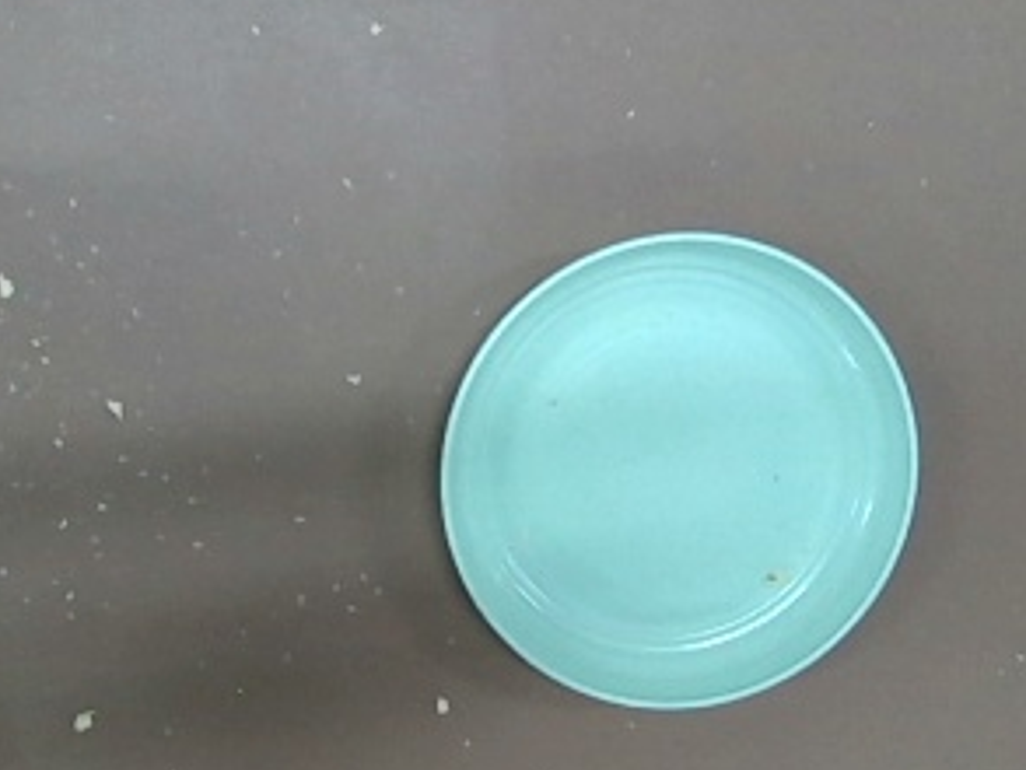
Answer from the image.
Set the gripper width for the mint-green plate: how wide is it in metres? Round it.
0.20m.

